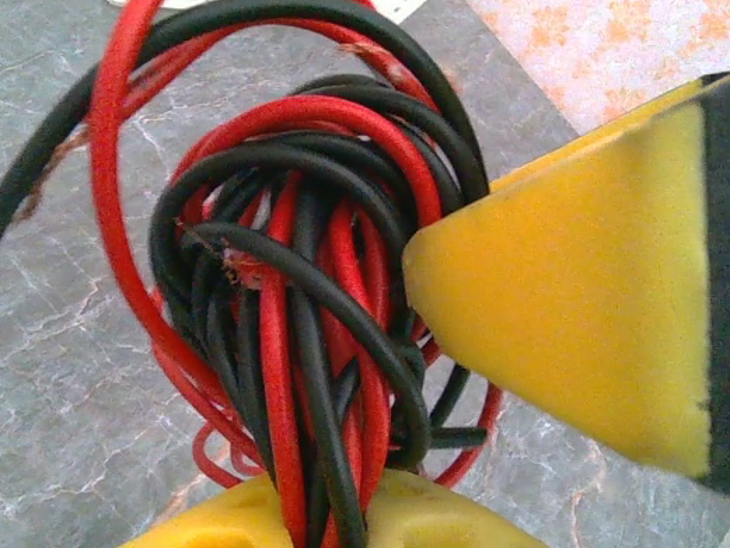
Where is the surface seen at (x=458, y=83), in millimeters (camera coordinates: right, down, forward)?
(92, -188, 557)

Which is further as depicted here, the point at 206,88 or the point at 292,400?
the point at 206,88

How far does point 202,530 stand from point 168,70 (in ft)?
0.210

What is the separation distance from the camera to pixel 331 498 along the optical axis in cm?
6.7

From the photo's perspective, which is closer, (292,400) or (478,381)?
(292,400)

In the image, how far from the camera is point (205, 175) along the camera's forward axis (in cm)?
7.6

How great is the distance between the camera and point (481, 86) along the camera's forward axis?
1.903 ft

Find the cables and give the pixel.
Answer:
(297,421)

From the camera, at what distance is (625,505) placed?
0.338m

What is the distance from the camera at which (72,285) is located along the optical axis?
23.6 centimetres

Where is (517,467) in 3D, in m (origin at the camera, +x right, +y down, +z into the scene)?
(0.085, 0.108, 0.309)

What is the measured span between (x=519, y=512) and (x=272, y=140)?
27.7 cm

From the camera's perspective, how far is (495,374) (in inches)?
2.70

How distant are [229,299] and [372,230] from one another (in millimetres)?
23

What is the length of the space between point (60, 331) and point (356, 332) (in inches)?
7.87

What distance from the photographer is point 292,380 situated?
7.1 cm

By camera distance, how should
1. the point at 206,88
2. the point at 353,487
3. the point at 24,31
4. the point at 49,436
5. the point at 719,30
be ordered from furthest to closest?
the point at 719,30 > the point at 206,88 > the point at 24,31 > the point at 49,436 > the point at 353,487

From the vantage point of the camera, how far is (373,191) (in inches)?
2.98
